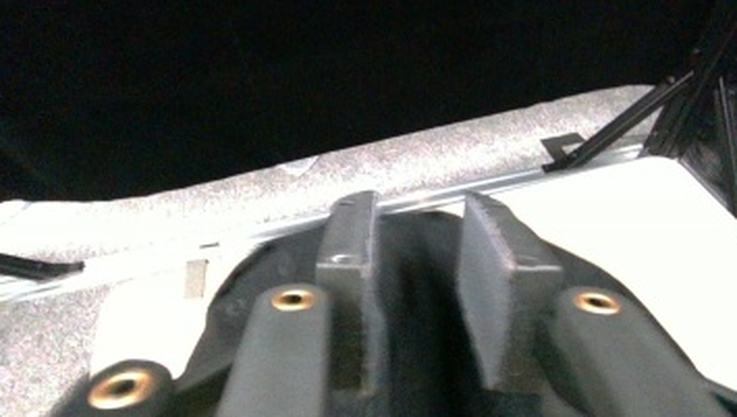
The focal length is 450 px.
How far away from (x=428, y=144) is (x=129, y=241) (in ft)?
2.948

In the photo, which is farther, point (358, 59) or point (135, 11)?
point (358, 59)

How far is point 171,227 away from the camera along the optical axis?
1.265 m

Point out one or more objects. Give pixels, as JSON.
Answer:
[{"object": "black fabric", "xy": [248, 270]}]

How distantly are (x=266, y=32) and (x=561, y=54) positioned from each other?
0.719 metres

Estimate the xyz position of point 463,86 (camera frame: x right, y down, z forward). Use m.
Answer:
(0.239, -0.307, 1.117)

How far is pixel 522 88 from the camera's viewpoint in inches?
45.87

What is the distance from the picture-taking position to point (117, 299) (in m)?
0.426

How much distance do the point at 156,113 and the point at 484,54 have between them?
2.492ft

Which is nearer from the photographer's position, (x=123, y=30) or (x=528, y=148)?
(x=123, y=30)

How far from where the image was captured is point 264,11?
862 millimetres

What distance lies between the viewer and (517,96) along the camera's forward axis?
1.183 m

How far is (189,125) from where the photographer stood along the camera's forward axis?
1026 mm

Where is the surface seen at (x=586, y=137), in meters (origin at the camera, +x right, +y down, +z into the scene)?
(0.659, -0.214, 1.346)

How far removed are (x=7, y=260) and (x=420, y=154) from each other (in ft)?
3.628

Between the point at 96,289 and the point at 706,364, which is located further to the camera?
the point at 96,289

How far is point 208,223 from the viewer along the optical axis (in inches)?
49.76

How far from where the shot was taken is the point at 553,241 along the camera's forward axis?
42.8 cm
